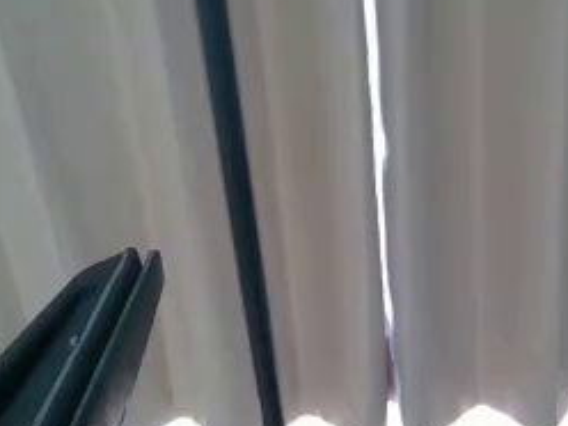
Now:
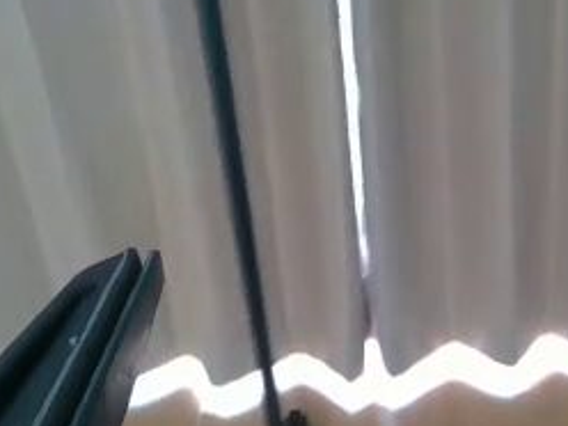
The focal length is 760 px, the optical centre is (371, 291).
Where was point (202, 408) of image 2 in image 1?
out of view
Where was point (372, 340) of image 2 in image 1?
[393, 403]
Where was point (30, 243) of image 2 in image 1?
[3, 300]
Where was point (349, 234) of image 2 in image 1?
[371, 288]
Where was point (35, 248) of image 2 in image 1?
[9, 305]
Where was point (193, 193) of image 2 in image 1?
[191, 246]
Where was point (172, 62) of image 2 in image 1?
[167, 100]
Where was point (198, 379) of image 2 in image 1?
out of view
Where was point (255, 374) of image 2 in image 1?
out of view
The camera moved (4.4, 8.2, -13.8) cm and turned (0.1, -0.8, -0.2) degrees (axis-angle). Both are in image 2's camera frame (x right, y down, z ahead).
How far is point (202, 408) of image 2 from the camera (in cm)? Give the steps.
Match in image 1: out of view, so can't triangulate
Depth by eye ≈ 121.8 cm
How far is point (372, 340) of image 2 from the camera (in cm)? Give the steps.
Match in image 1: (393, 403)
Lens distortion: small
Without the rotation = (393, 403) rotated by (-0.1, 0.8, 0.2) degrees = (403, 405)
Disparity in y = 405 − 340 = 65 px
Pixels from centre = 405 − 291 = 114 px
Depth = (focal length × move down − pixels from centre × move ahead) ÷ disparity = (760 × 8.2 − 114 × (-13.8)) ÷ 65 = (6232 − (-1573.2)) ÷ 65 = 7805.2 ÷ 65 = 120.1 cm
